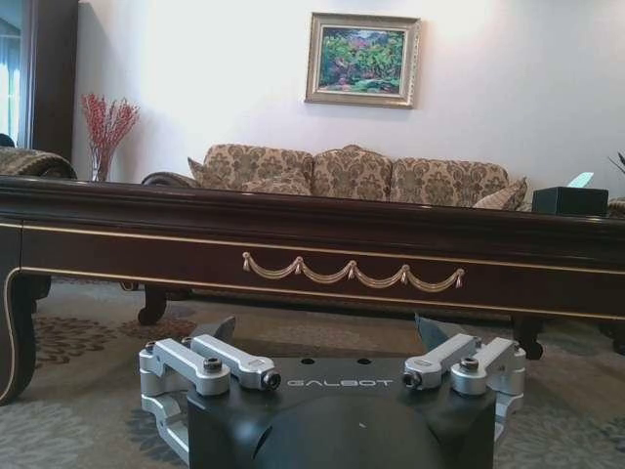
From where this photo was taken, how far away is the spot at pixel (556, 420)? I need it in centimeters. Roughly 97 cm.
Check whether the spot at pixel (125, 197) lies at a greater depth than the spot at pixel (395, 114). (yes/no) No.
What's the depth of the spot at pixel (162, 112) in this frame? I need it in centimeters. The camera is 291 cm from the spot at pixel (162, 112).
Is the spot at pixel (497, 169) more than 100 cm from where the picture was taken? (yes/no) Yes.
